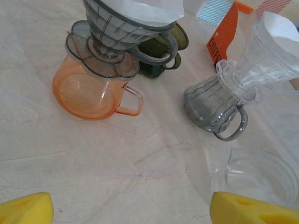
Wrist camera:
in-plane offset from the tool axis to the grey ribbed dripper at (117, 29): 12 mm to the left, 70 mm up
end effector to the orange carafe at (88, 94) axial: 237 mm
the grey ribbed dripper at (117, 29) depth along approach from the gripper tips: 135 mm
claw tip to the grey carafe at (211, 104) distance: 304 mm
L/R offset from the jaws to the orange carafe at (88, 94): 63 mm to the left
